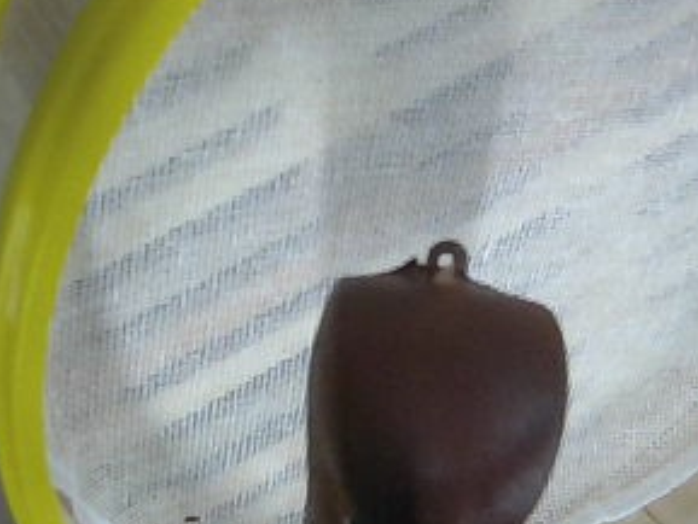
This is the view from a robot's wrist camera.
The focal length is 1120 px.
Operator: What distance separates the point at column 544, row 262 from the camera?
Options: 13 cm | 25 cm
Robot: 25 cm
Operator: Find the depth of the point at column 322, row 382.
Options: 151 cm | 15 cm | 32 cm | 70 cm
Robot: 15 cm
Operator: How much farther from the viewer is the point at column 510, row 235 than the point at column 83, row 281?
Options: 4 cm | 9 cm
Robot: 4 cm
Operator: Can you tell if the point at column 264, row 220 is more than 9 cm away from the camera?
Options: No | Yes
Robot: Yes
Operator: Estimate the camera's range to the point at column 160, row 288.
Options: 32 cm | 49 cm | 21 cm
Robot: 21 cm
Operator: distance camera the point at column 175, row 373
Options: 15 cm | 22 cm
Robot: 22 cm
